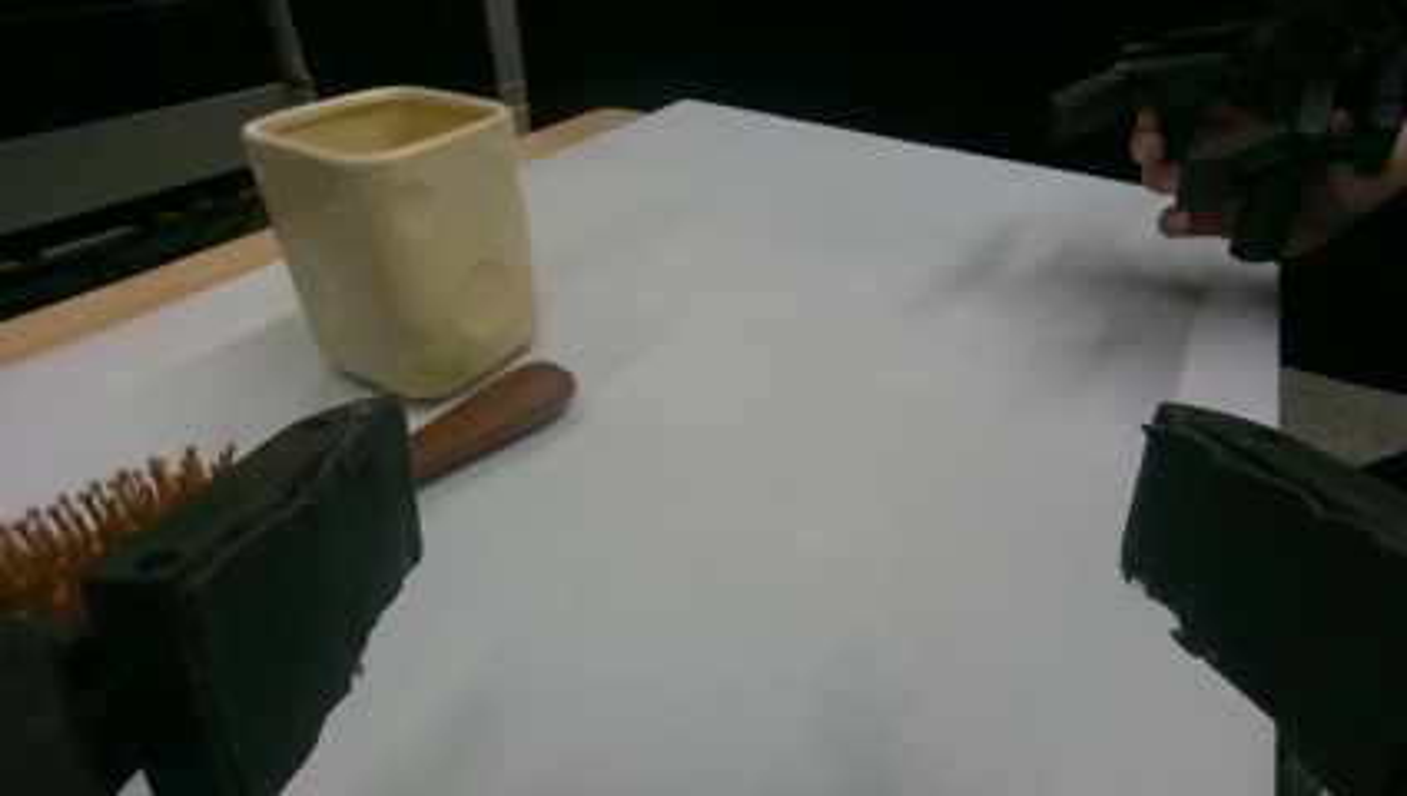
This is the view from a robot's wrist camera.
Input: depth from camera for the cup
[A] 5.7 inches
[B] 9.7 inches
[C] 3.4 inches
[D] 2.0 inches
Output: [B] 9.7 inches
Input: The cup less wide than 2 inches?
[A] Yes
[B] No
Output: [B] No
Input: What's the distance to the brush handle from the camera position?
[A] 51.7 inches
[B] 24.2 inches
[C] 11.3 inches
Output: [C] 11.3 inches
